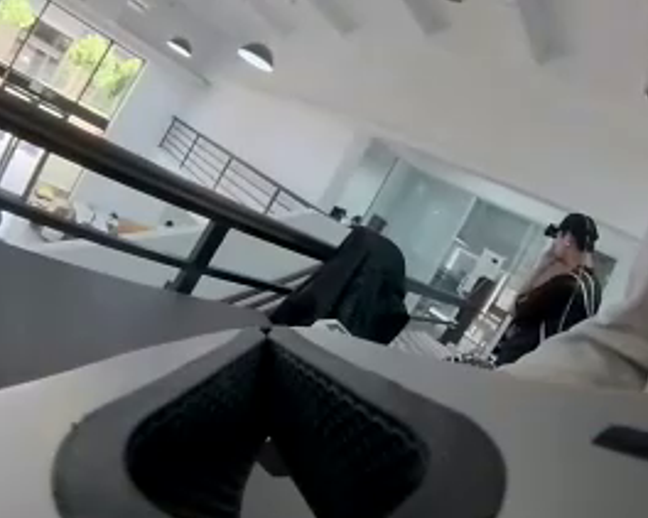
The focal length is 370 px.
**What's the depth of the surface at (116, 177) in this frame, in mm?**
About 778 mm

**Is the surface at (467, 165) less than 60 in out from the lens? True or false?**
False

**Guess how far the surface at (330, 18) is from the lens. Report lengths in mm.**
About 4214 mm

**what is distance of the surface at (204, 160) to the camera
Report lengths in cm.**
About 575.0 cm

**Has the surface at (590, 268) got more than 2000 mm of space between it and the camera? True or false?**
False

